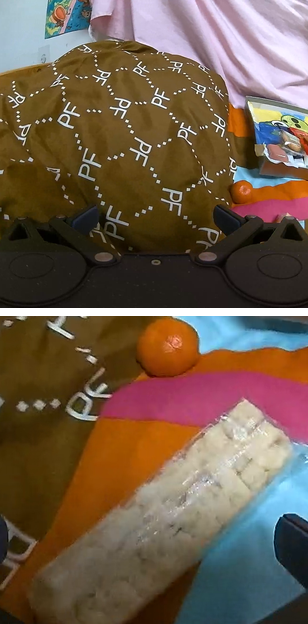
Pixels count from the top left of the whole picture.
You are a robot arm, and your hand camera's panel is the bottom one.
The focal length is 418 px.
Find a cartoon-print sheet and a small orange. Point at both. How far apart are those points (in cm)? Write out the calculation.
Cartoon-print sheet: at (307, 386), depth ≈ 20.6 cm
Small orange: at (168, 347), depth ≈ 23.6 cm
Offset across the image ≈ 7.6 cm
Depth offset = 23.6 - 20.6 = 3.0 cm
Distance = √(offset across the image² + depth offset²) = √(7.6² + 3.0²) = 8.2 cm
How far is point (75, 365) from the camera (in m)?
0.227
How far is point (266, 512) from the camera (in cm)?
17.8
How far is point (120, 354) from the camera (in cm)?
24.8
